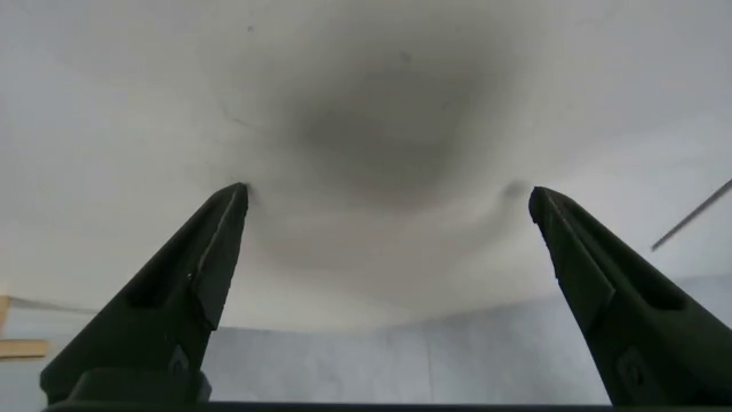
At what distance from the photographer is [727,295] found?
521 mm

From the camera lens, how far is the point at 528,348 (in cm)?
59.8

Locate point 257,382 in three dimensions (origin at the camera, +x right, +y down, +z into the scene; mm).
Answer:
(-220, 369, 782)

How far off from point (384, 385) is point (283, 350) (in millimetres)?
232

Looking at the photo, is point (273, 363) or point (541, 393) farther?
point (273, 363)

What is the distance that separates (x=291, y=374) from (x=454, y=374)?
0.330m

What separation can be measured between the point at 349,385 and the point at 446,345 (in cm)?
20.2

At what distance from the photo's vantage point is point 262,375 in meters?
0.782

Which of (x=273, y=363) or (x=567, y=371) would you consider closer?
(x=567, y=371)

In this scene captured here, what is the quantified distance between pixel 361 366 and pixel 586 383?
0.368 m

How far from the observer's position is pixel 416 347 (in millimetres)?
669

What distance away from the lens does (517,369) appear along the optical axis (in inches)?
23.49

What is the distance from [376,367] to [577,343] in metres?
0.337

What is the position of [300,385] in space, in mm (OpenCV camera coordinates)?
(-125, 355, 742)

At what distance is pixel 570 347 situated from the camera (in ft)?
1.893

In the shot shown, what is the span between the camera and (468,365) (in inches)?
24.69

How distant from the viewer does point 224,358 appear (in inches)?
32.80

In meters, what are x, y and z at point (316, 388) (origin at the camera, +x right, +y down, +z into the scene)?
(-0.091, 0.354, 0.725)

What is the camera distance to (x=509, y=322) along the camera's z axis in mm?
620

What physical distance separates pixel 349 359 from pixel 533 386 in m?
0.321
